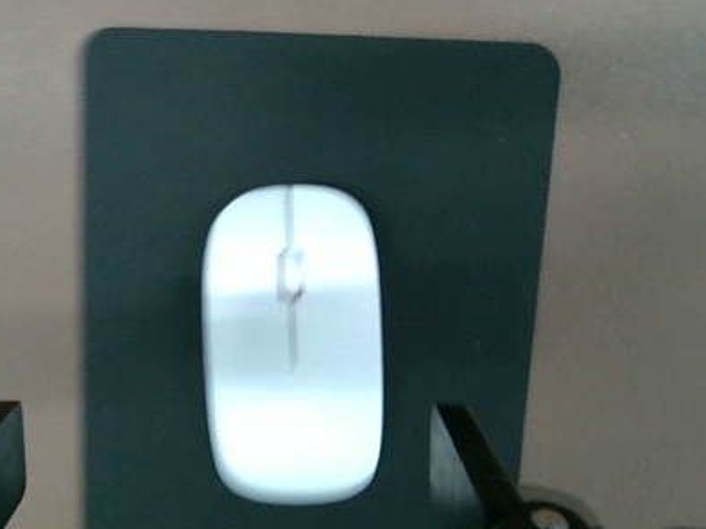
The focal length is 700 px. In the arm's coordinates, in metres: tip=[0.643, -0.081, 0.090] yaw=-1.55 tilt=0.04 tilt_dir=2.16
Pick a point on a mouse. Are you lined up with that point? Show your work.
Mouse: at (291, 268)
Where the gripper would land: (245, 350)
Offset right in the picture ~ 0.016 m
Offset up in the picture ~ 0.027 m
Picture right, in the arm's axes = (cos(yaw), sin(yaw)) = (cos(-1.55), sin(-1.55)) = (0.021, -1.000)
Picture up, in the arm's axes = (-sin(yaw), cos(yaw)) = (1.000, 0.021)
Move = offset right * picture right + offset up * picture up = 0.016 * (0.021, -1.000) + 0.027 * (1.000, 0.021) = (0.027, -0.015) m
New position = tip + move = (0.643, -0.081) + (0.027, -0.015) = (0.670, -0.096) m
Distance to move = sqrt(0.027**2 + (-0.015)**2) = 0.031 m
Lined up (within 0.02 m)? 0.031 >= 0.02, so no
